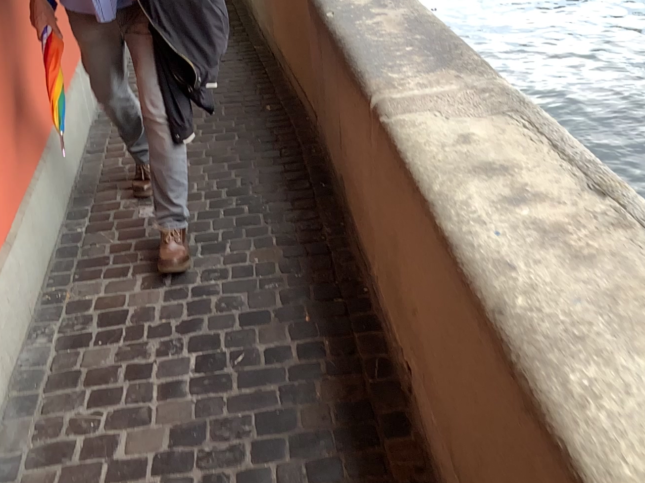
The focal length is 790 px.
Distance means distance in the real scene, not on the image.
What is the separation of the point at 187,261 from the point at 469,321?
61.5 inches

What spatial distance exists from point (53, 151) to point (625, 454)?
2.68m

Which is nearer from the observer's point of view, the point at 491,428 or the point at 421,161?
the point at 491,428

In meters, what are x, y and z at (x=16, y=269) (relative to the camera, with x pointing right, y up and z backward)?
(-0.93, -0.09, -2.42)

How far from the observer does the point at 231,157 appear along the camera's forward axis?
3.59 meters

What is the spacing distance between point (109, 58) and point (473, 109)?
145 cm

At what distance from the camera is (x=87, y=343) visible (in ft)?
7.85

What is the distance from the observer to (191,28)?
2552 millimetres

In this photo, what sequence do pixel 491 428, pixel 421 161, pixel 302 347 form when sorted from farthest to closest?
pixel 302 347 → pixel 421 161 → pixel 491 428

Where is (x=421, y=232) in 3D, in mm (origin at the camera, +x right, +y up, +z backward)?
(216, 20, -1726)

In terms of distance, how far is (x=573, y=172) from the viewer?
1.67 m

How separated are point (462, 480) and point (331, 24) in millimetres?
1860

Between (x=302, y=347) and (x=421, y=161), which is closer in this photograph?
(x=421, y=161)

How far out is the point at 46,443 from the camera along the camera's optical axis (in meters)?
2.01

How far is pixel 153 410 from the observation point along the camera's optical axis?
209 cm

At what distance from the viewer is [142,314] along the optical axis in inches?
98.6

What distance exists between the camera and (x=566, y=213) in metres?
1.52

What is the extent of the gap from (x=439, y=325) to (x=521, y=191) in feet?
1.06

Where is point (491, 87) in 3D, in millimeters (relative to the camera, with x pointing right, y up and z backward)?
(469, 426, -2182)

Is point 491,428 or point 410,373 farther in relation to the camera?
point 410,373

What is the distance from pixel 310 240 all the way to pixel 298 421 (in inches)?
38.0

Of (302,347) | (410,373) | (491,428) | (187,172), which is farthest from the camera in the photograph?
(187,172)

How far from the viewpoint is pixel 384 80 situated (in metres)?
2.29
